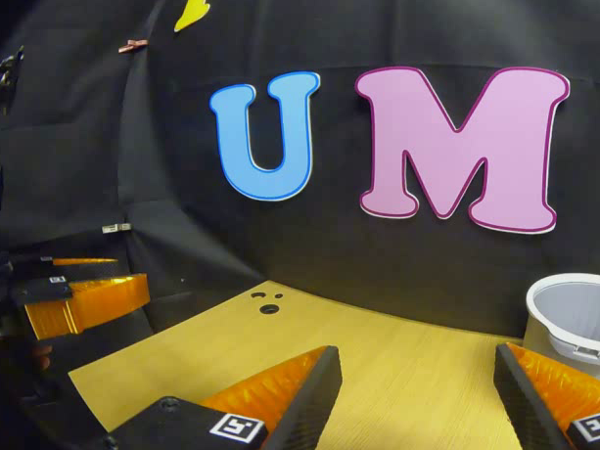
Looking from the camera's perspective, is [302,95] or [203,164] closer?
[302,95]

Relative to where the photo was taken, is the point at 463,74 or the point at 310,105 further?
the point at 310,105

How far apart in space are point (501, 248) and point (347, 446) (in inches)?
16.75

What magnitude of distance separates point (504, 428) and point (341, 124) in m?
0.618

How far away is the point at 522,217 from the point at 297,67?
20.10 inches

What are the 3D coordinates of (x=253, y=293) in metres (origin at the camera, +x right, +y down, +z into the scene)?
(-0.131, 0.201, 0.810)

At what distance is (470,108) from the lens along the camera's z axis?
0.368m

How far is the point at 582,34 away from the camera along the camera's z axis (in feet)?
0.691

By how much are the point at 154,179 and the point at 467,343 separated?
91.8 centimetres

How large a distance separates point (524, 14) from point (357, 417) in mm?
711

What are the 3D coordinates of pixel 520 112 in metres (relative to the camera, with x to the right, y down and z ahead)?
(0.285, -0.181, 0.320)

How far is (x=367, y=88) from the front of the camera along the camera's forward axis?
0.462 meters

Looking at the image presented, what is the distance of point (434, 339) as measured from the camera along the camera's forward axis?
533 millimetres

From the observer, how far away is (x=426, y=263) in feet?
1.733

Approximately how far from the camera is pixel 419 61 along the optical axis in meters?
0.389

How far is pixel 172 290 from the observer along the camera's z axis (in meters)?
0.895

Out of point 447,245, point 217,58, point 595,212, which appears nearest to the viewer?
point 595,212

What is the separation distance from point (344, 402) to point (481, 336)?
1.035ft

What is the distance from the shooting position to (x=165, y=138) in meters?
0.806

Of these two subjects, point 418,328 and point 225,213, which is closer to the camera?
point 418,328

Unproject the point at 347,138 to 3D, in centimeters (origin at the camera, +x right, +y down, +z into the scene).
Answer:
(7.8, -17.2, 52.9)

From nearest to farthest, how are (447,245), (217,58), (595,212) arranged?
1. (595,212)
2. (447,245)
3. (217,58)

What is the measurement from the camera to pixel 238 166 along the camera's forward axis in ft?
2.399
